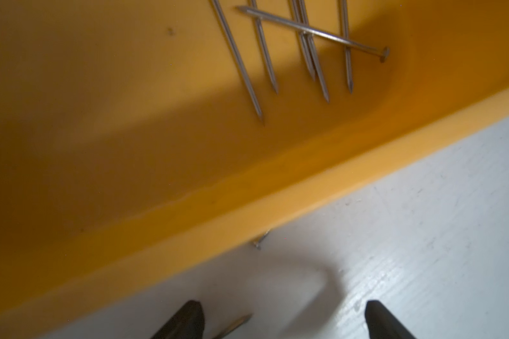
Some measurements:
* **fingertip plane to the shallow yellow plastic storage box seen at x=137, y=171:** 2 centimetres.
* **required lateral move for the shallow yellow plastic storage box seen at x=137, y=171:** Left.
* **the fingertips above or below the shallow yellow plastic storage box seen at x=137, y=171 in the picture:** Below.
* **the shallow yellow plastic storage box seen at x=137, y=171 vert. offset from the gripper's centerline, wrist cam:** 5 centimetres up.
